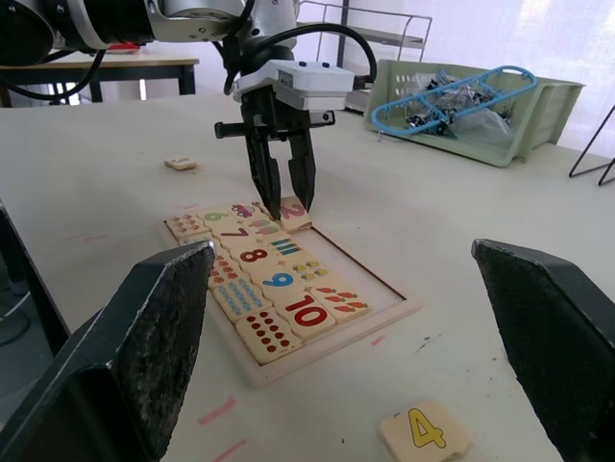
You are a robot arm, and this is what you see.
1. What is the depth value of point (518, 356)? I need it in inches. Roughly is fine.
3 inches
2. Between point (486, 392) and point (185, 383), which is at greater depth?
point (486, 392)
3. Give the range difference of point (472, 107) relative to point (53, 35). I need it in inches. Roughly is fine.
14 inches
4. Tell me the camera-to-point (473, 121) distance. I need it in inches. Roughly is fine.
25 inches
